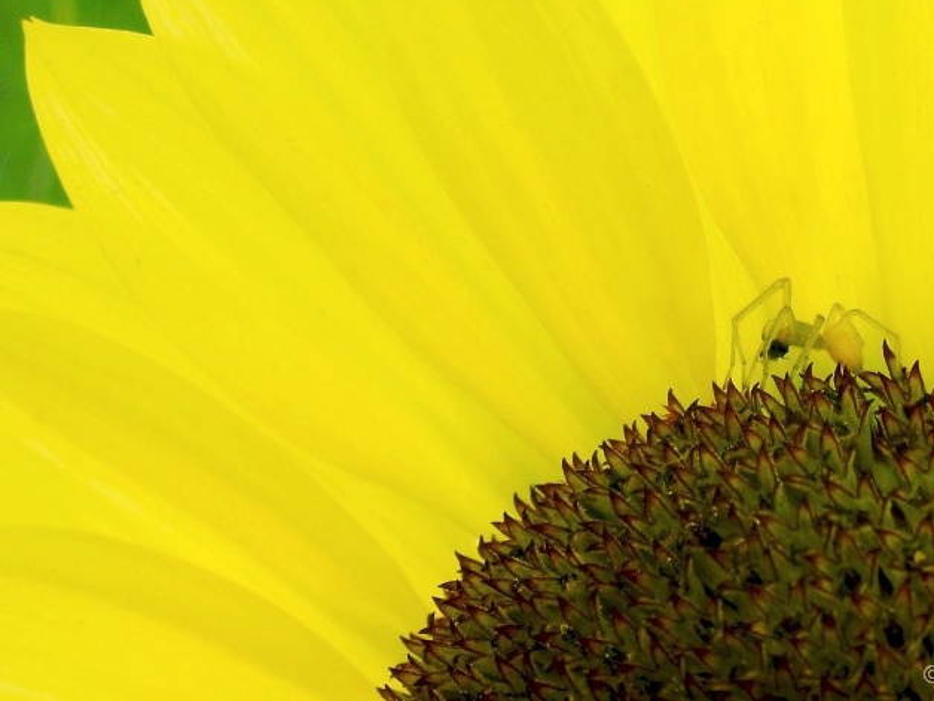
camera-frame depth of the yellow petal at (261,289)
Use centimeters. 20.9cm
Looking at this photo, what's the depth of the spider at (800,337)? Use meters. 0.212m
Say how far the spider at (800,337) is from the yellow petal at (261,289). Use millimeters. 46mm
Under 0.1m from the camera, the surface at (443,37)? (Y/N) N
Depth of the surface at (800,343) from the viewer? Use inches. 8.4in
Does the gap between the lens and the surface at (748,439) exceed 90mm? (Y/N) Y
